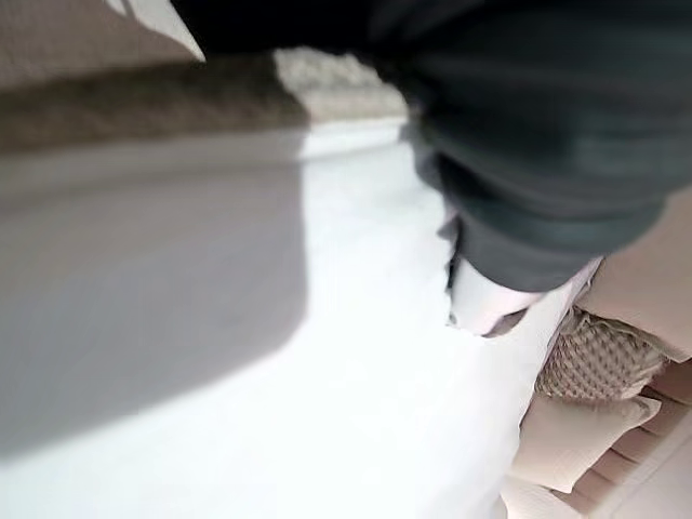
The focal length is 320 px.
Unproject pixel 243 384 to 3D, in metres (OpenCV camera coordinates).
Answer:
(-0.032, 0.036, 0.092)

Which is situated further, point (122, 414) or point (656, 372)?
point (656, 372)

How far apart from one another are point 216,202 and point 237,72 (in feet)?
0.09

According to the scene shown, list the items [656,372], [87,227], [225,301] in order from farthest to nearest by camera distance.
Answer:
[656,372], [225,301], [87,227]

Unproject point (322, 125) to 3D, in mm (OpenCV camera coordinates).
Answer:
(-8, -30, 72)

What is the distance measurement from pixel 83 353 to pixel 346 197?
0.07 meters

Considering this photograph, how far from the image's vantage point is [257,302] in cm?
8.4

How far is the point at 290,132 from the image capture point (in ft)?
0.22

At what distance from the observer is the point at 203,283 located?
0.242 feet

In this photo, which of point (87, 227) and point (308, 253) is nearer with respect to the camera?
point (87, 227)

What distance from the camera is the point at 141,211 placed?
0.06m

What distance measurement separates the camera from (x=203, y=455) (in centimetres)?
9.4

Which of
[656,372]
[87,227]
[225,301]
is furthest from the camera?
[656,372]

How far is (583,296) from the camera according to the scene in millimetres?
920

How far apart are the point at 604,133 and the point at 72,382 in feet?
0.43

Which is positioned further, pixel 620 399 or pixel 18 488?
pixel 620 399

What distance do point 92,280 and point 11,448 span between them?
0.04 metres

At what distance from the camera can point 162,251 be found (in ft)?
0.22

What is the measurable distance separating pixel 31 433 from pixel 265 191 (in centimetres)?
6.9

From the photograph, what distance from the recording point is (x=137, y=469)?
82 mm

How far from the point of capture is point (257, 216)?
74 millimetres

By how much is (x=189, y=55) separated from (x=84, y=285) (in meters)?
0.06

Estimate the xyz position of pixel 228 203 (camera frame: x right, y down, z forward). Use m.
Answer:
(-0.028, -0.012, 0.069)
